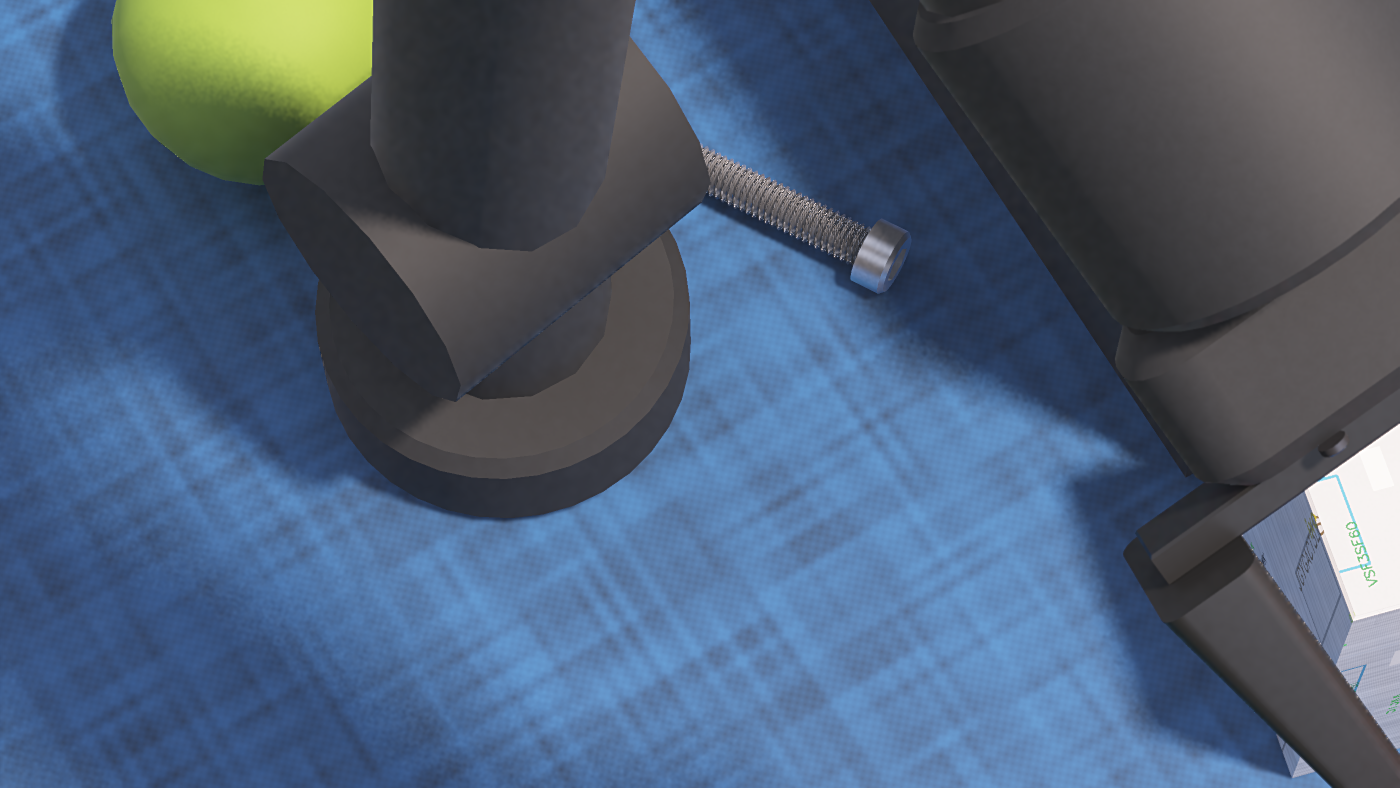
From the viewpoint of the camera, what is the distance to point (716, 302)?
3.633ft

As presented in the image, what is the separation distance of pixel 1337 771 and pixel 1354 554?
1.024ft

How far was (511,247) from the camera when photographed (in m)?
0.971

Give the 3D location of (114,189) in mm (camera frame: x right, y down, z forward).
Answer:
(-160, -56, 1123)

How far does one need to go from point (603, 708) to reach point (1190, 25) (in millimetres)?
501

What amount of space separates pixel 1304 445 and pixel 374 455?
47.9cm

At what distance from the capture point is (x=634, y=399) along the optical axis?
3.471 ft

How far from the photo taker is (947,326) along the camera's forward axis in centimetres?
110.4

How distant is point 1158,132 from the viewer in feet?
1.949

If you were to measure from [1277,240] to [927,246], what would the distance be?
51.5 cm

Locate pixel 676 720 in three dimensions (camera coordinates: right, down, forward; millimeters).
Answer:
(-6, 84, 1060)

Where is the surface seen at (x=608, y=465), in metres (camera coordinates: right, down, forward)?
(-0.024, 0.019, 1.068)

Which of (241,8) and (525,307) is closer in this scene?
(525,307)

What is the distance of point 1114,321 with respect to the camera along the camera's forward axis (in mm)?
1077

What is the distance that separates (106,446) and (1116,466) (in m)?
0.268

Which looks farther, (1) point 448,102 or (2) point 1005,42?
(1) point 448,102

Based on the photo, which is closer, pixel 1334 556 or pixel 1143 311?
pixel 1143 311

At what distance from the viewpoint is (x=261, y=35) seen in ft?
3.479

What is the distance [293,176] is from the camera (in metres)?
0.980

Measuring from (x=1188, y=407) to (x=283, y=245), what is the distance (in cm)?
52.6

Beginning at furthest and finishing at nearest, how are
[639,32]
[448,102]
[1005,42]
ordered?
[639,32] → [448,102] → [1005,42]

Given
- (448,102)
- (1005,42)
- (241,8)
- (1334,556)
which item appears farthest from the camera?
(241,8)

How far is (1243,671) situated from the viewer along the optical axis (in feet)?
2.080
